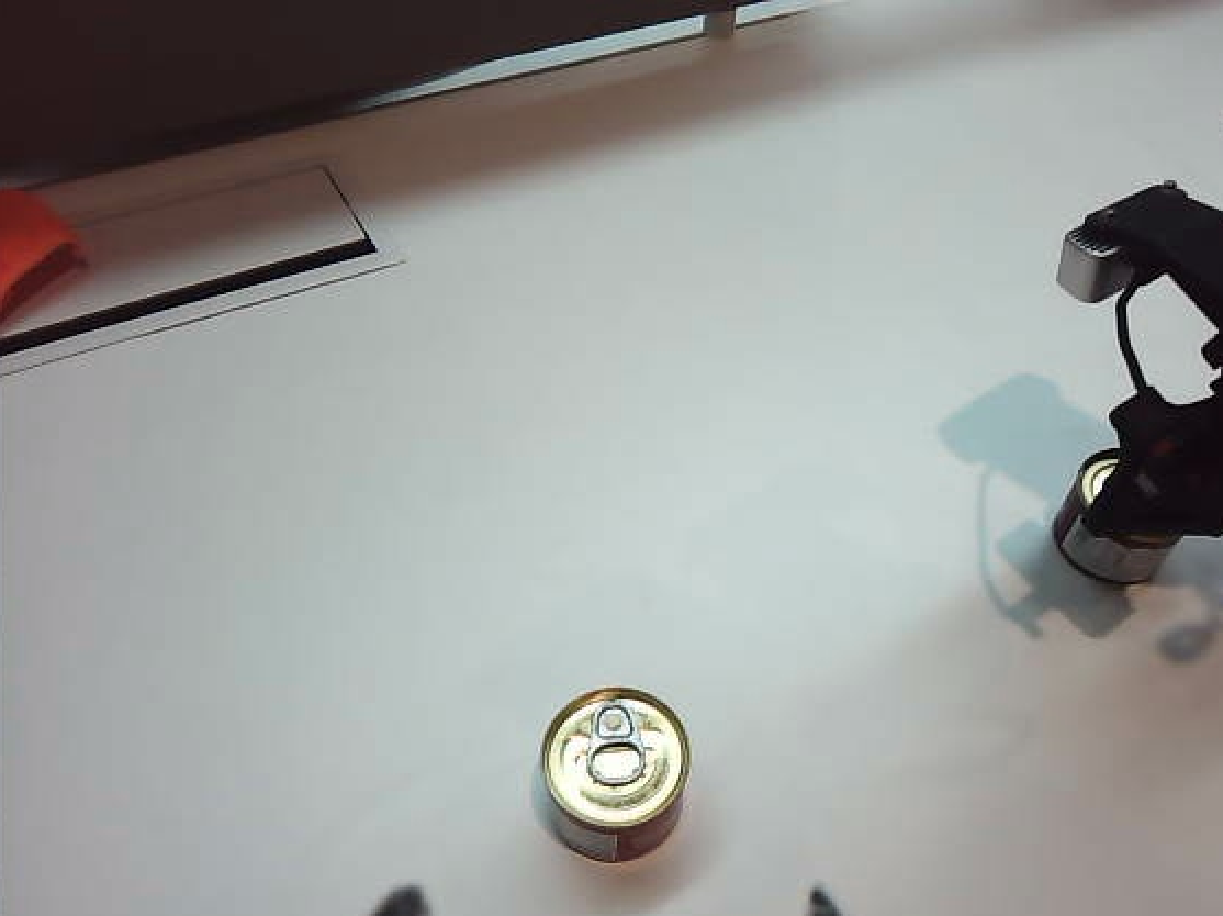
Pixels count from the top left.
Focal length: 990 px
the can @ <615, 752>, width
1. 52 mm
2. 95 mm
1. 52 mm
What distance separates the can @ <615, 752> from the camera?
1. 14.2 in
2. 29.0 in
1. 14.2 in
